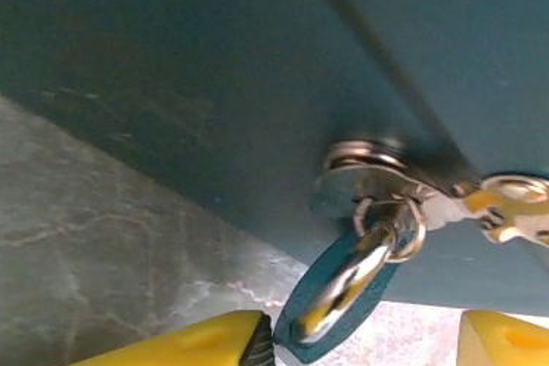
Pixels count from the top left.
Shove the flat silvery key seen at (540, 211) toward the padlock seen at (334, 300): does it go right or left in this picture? left
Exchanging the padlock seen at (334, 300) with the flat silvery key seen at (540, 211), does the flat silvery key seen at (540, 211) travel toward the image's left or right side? left
